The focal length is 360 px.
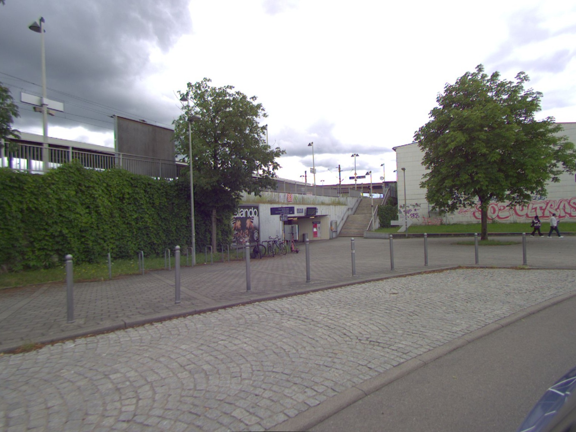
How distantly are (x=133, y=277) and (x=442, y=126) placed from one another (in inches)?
852

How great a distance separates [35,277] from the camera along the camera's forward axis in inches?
418

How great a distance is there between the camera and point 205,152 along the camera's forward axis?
16167 mm

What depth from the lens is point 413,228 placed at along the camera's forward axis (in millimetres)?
35566

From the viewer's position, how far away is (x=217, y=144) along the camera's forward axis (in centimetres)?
1752

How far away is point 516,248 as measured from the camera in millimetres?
17724

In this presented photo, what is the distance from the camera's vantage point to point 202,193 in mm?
18640

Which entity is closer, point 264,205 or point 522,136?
point 522,136

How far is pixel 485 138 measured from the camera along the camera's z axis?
21713 mm

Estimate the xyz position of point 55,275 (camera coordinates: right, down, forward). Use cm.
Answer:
(-740, 184, 1110)

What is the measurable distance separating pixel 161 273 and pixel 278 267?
3998 mm

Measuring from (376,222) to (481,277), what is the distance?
107 ft

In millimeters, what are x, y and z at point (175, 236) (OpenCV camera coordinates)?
(-5778, 994, 18027)

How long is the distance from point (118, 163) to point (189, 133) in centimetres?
414

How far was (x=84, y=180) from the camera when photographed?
1387cm

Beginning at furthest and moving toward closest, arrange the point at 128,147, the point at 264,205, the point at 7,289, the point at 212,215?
the point at 264,205 > the point at 212,215 > the point at 128,147 > the point at 7,289

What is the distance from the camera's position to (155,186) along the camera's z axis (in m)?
16.8

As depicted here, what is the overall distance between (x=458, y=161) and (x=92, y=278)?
21.3 metres

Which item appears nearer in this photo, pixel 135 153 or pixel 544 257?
pixel 544 257

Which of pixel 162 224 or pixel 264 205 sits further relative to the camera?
pixel 264 205

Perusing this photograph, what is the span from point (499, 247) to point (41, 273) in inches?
795

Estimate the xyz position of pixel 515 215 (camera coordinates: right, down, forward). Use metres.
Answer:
(22.14, -0.08, 35.82)

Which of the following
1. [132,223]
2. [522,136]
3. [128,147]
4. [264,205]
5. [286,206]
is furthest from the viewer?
[286,206]
